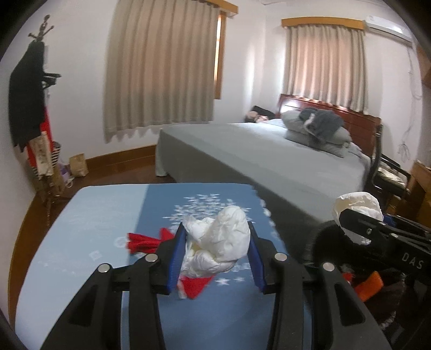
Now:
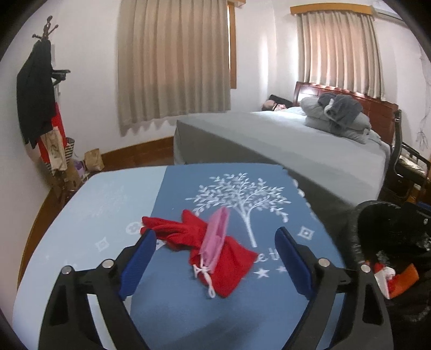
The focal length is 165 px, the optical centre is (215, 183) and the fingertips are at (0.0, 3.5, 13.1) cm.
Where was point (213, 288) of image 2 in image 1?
[183, 291]
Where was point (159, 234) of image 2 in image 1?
[141, 248]
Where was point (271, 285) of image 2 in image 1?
[229, 291]
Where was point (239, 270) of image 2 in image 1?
[204, 277]
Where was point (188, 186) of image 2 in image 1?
[166, 205]
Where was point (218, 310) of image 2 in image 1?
[187, 308]
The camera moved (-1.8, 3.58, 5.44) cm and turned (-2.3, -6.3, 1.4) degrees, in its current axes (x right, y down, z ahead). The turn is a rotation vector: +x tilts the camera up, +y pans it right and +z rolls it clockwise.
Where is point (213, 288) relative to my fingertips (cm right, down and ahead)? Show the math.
Match in image 1: (183, 291)
Lens distortion: too large to triangulate
Depth by eye ≈ 16.6 cm
Right of the camera ≈ -0.3 cm
Down from the camera ≈ 12.3 cm
Offset = (right, down, depth) − fingertips = (-0.3, 12.3, 16.6) − (0.0, 3.5, 13.1) = (-0.3, 8.8, 3.5) cm
Would closing now pinch that exact spot? no
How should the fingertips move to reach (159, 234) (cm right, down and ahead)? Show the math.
Match in image 1: (141, 248)
Lens distortion: too large to triangulate
Depth by eye ≈ 23.4 cm
Right of the camera ≈ -8.6 cm
Down from the camera ≈ 7.8 cm
Offset = (right, down, depth) − fingertips = (-8.6, 7.8, 23.4) − (0.0, 3.5, 13.1) = (-8.6, 4.3, 10.3) cm
Would closing now pinch that exact spot? no
